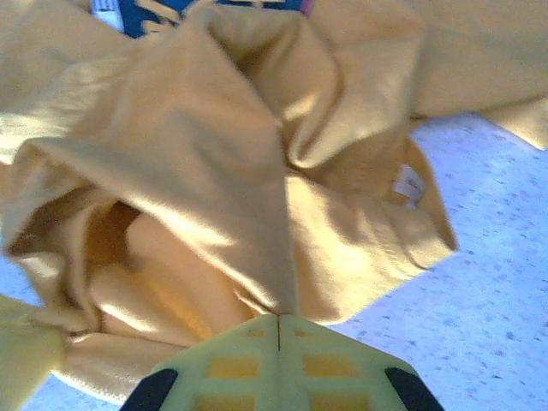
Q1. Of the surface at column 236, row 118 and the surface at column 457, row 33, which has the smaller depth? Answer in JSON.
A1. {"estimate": "surface at column 236, row 118"}

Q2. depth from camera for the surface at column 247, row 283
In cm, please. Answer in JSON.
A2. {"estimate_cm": 11.1}

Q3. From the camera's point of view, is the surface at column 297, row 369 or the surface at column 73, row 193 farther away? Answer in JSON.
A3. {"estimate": "surface at column 73, row 193"}

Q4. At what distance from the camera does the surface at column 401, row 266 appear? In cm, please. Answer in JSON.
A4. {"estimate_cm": 13.7}

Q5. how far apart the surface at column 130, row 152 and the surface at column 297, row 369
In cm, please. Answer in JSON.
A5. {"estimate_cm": 11.6}

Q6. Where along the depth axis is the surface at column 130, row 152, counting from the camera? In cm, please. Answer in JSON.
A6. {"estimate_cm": 14.3}

